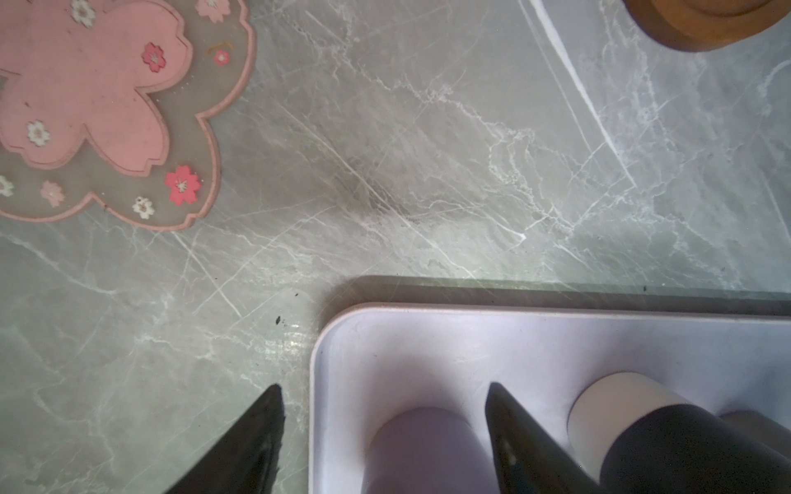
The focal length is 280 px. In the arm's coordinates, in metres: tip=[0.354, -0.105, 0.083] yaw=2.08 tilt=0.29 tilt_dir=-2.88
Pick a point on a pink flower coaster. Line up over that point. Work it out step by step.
Pink flower coaster: pixel (89, 55)
Spot straight below the gripper: (374, 313)
Offset right in the image: about -0.130 m
Offset up in the image: about 0.123 m
Image right, in the arm's axes = (cos(yaw), sin(yaw)) = (cos(2.08), sin(2.08)) = (-0.487, 0.873)
Image up, in the arm's axes = (-sin(yaw), cos(yaw)) = (-0.873, -0.487)
Move = offset right * image right + offset up * image up = -0.130 * (-0.487, 0.873) + 0.123 * (-0.873, -0.487) = (-0.044, -0.173) m
New position = tip + move = (0.354, -0.105) + (-0.044, -0.173) = (0.310, -0.278) m
Distance to move = sqrt((-0.044)^2 + (-0.173)^2) = 0.179 m
Already lined up (within 0.02 m)? 0.179 >= 0.02, so no
